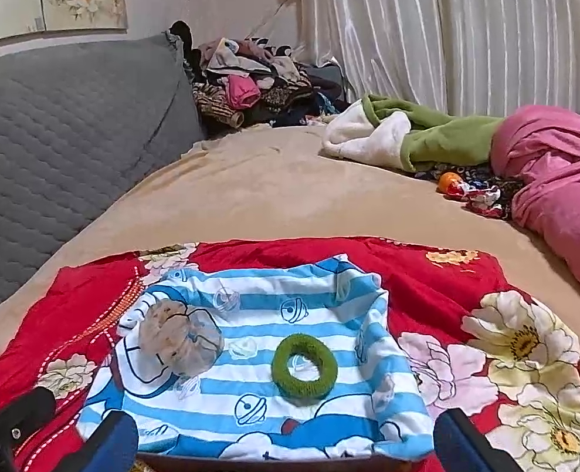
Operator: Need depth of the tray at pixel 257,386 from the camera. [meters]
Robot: 0.355 m.
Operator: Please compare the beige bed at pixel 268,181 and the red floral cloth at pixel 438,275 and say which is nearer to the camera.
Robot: The red floral cloth.
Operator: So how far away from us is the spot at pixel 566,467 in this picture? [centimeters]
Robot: 19.5 cm.
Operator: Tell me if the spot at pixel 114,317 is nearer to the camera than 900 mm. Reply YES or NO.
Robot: YES.
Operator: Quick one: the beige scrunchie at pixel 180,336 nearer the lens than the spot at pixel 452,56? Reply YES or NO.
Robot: YES.
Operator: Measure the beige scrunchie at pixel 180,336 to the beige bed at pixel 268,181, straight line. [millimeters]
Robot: 662 mm.
